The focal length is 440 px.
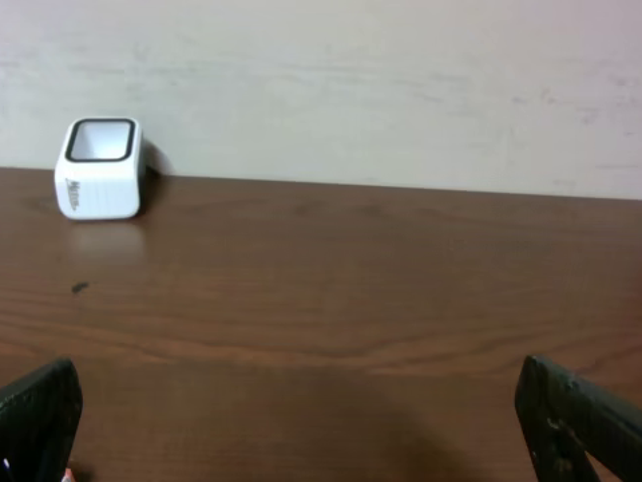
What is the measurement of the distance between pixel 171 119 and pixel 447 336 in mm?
422

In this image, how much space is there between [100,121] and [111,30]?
108 millimetres

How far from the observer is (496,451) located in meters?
0.277

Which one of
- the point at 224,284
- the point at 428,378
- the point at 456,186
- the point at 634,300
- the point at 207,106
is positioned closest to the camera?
the point at 428,378

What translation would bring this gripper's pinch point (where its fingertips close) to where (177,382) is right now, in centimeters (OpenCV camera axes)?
(-9.4, 6.4, 20.3)

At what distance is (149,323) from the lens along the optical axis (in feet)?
1.128

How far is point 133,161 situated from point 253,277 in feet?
0.624

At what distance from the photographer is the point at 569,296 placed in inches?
16.80

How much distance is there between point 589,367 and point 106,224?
18.79 inches

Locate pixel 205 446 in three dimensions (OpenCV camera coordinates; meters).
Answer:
(-0.071, 0.125, 0.259)

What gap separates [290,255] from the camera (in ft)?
1.466

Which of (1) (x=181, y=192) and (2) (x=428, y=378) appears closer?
(2) (x=428, y=378)

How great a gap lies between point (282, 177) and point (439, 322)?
308 mm

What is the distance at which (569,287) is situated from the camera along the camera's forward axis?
17.33 inches

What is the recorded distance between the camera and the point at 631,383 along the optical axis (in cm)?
33.9

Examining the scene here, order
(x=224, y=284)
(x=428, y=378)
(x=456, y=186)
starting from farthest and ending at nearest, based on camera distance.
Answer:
(x=456, y=186) → (x=224, y=284) → (x=428, y=378)

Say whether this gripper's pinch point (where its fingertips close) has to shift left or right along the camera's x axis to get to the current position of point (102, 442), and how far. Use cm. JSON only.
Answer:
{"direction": "left", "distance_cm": 12.6}

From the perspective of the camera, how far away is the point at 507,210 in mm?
579

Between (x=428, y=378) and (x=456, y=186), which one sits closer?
(x=428, y=378)

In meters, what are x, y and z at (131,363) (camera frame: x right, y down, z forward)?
(-0.138, 0.089, 0.307)

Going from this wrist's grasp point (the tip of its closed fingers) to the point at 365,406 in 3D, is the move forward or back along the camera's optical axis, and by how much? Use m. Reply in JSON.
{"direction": "forward", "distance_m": 0.203}

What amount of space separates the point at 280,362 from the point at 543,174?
466 mm

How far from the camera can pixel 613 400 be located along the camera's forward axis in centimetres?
7.5

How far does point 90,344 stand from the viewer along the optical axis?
1.044 ft

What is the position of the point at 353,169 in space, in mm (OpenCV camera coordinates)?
(43, -97, 590)

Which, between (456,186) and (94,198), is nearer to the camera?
(94,198)

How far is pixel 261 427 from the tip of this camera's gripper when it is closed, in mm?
201
